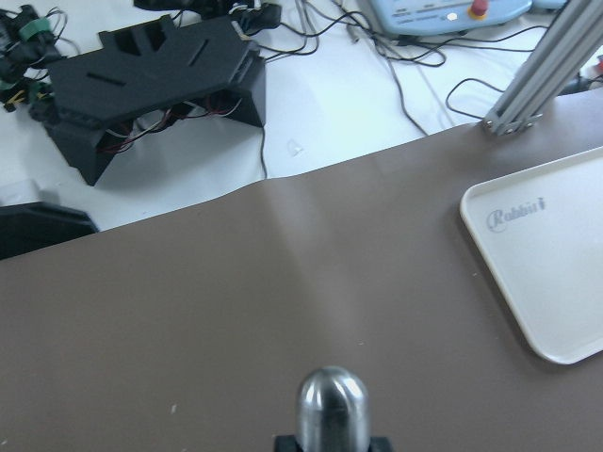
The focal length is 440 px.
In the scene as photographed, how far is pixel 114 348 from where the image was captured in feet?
1.406

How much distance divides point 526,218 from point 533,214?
0.045ft

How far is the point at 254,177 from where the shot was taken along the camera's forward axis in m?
0.648

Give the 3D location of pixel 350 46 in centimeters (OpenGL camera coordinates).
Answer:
(8.5, 32.4, -77.9)

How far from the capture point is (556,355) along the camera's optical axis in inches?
18.20

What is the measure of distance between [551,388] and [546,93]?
0.340 metres

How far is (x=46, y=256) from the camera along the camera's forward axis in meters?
0.462

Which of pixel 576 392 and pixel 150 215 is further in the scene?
pixel 150 215

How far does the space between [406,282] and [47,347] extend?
1.219 feet

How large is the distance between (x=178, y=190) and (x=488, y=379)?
458 mm

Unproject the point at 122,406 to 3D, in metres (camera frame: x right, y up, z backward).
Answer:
(-0.167, -0.166, -0.407)

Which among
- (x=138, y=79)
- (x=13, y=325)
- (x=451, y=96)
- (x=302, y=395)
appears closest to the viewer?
(x=302, y=395)

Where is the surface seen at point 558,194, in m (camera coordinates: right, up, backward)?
(0.323, 0.043, -0.551)

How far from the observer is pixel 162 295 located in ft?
1.494

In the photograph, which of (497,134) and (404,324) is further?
(497,134)

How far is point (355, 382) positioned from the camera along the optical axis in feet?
0.532

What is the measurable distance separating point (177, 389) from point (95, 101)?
1.133 ft

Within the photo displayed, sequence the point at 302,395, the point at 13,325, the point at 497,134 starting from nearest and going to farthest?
the point at 302,395 < the point at 13,325 < the point at 497,134

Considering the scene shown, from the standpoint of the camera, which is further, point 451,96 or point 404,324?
point 451,96

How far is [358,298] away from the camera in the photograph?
47.3 cm

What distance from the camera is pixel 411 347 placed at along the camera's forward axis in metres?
0.455

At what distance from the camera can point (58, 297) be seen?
0.445 metres

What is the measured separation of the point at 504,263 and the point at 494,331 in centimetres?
8.3
